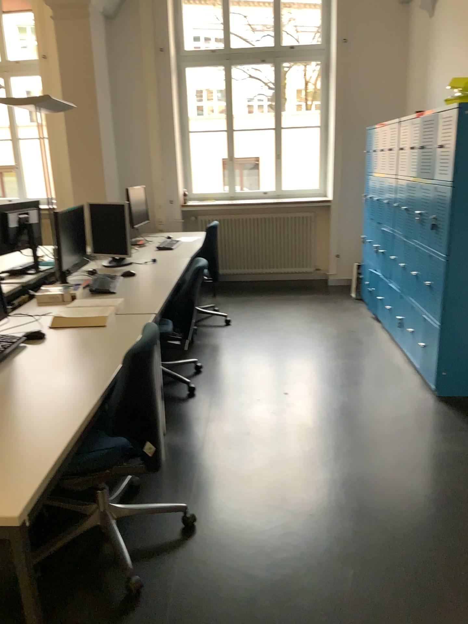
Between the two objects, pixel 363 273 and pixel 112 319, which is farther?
pixel 363 273

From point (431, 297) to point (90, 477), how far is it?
7.25 ft

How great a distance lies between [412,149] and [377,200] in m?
0.90

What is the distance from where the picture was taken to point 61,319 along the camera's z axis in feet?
8.43

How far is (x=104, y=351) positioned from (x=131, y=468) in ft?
1.59

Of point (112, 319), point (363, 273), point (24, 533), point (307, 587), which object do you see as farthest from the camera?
point (363, 273)

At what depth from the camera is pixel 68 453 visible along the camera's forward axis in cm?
184

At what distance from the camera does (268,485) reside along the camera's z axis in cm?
244

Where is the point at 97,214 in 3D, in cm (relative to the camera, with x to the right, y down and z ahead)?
(-102, -68, 393)

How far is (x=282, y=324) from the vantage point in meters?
4.82

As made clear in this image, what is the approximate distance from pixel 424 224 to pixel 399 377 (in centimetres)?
107

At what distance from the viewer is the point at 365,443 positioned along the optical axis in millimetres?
2775

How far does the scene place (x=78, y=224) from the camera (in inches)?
154

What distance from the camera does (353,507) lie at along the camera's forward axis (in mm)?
2275

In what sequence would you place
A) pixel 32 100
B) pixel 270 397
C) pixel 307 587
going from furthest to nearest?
pixel 32 100 → pixel 270 397 → pixel 307 587

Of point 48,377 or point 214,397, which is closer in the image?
point 48,377

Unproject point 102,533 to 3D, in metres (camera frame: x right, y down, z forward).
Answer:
(-0.53, 0.93, 2.10)

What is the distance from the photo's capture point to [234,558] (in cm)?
201

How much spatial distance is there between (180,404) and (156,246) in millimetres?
2010

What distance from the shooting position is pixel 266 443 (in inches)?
110

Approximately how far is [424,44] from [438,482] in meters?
3.87

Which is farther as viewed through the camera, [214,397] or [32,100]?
[32,100]

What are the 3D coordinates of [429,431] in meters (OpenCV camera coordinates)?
(1.08, 0.70, 2.87)
